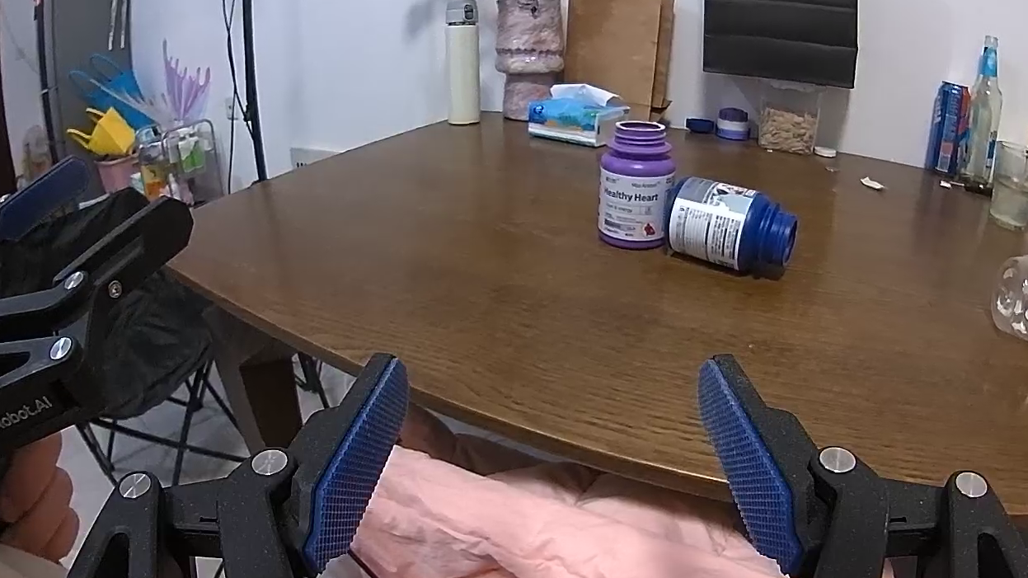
Question: What's the actual width across the blue bottle near column 731, row 226, in mm? Reply in plain English.
Answer: roughly 65 millimetres

Question: Say how far the brown table near column 480, row 292 is from the purple bottle near column 636, row 197. (in mm) Reply in plain English.
Answer: I'd say 148 millimetres.

Question: At what distance from the camera does the blue bottle near column 731, row 226 appear, in mm? Reply in plain English.
Answer: The blue bottle near column 731, row 226 sits about 360 millimetres away.

